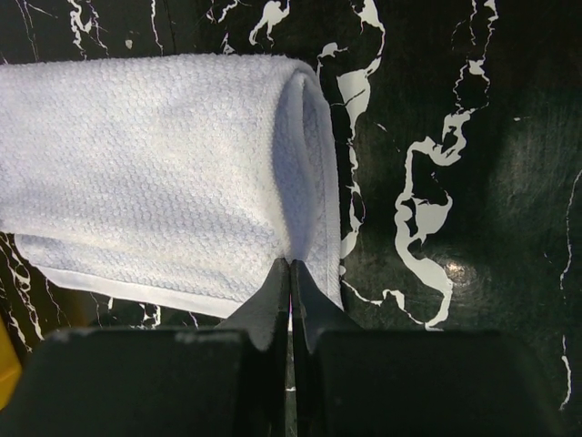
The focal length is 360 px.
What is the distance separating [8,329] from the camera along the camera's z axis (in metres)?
0.345

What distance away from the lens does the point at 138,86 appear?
0.555 feet

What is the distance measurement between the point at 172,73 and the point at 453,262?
15.1cm

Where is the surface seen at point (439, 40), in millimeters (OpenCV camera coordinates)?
(54, -67, 131)

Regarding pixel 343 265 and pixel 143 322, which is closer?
pixel 343 265

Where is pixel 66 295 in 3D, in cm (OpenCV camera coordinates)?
(-18.4, 5.9, 28.5)

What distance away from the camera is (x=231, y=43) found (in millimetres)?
161

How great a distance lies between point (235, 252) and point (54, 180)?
0.433 ft

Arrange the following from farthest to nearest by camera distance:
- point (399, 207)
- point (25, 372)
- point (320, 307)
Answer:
point (399, 207), point (320, 307), point (25, 372)

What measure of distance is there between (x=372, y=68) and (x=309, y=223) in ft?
0.227

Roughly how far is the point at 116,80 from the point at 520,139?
18.2 cm

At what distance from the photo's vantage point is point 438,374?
0.031 metres

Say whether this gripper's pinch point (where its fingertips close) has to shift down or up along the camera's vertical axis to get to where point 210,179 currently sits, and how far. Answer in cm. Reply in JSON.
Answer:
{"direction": "up", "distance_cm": 3.9}

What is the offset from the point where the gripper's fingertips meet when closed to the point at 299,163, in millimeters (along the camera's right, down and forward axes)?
(4, -44, 0)

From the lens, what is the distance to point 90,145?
19.2 cm

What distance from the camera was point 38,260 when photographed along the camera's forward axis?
24.8cm

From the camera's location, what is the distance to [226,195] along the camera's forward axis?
6.38 inches

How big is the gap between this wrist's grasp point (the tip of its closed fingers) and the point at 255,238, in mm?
23

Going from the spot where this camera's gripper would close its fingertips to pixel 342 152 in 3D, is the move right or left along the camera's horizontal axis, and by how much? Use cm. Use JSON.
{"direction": "right", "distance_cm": 2.3}

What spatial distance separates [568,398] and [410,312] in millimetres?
76

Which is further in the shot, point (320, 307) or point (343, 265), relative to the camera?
point (343, 265)

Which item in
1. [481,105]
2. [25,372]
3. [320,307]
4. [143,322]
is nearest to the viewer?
[25,372]

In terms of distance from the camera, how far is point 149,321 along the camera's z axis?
0.255m

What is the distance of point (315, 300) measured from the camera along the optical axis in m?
0.098

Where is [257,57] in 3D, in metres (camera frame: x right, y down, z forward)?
(-0.015, -0.067, 0.145)

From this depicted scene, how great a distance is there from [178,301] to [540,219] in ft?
0.635

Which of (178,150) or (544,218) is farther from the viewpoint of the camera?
(178,150)
